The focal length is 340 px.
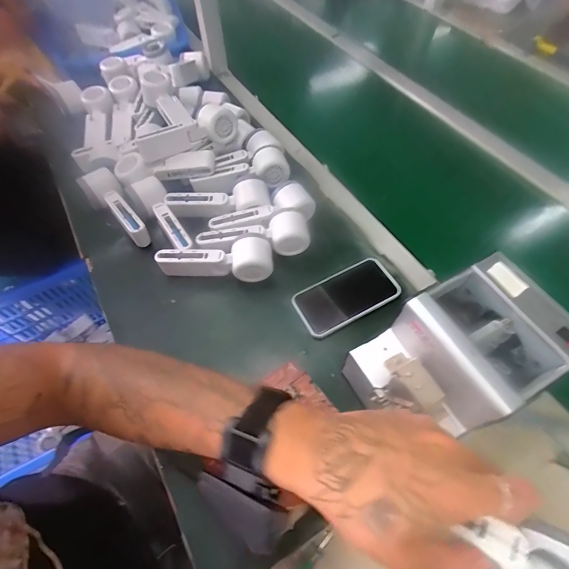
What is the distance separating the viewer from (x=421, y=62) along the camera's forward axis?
103.7 cm

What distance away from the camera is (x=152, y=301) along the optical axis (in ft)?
1.64

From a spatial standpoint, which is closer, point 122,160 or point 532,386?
point 532,386

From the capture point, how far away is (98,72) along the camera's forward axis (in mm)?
665

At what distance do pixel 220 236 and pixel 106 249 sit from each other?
183 mm

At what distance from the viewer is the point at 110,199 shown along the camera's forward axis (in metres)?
0.52

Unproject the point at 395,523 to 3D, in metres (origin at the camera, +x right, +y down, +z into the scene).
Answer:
(0.065, 0.140, 0.199)

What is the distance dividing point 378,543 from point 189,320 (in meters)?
0.35

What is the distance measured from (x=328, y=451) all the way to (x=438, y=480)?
6.6 cm

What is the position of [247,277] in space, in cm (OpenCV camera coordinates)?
(-5.4, -1.0, 48.6)

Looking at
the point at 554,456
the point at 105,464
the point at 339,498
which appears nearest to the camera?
the point at 339,498

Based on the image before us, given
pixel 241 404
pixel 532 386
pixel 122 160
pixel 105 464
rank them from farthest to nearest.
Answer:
pixel 122 160 > pixel 105 464 > pixel 532 386 > pixel 241 404

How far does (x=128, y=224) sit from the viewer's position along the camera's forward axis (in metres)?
0.49

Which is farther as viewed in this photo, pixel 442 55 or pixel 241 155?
pixel 442 55

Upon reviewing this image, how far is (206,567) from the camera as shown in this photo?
0.33 m

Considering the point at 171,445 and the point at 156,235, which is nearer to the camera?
the point at 171,445

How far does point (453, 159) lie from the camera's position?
112.0cm

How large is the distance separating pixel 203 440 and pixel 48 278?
0.81m

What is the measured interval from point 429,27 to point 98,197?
3.684 ft

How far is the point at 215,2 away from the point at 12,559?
2.951 feet

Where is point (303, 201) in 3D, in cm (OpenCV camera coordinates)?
(3.0, -12.8, 52.5)

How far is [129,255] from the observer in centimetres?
53.3

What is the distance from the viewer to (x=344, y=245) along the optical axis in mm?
528
